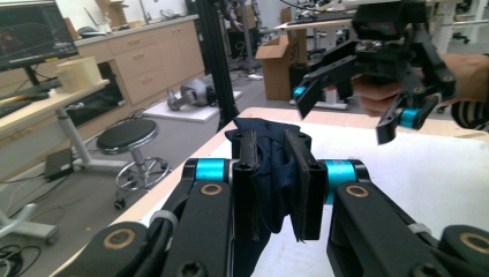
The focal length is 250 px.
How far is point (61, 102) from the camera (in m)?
1.244
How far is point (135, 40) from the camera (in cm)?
267.5
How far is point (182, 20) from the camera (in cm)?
318.7
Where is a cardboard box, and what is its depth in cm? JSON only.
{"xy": [277, 54], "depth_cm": 216.3}
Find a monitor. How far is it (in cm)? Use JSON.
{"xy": [36, 40], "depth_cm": 144.4}
